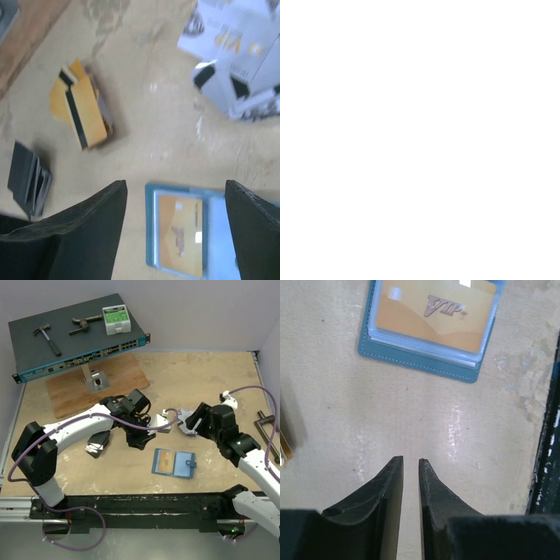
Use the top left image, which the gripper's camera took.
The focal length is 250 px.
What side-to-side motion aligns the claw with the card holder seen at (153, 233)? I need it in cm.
Left 2.7 centimeters.
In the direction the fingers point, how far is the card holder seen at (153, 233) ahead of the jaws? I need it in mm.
About 46 millimeters.
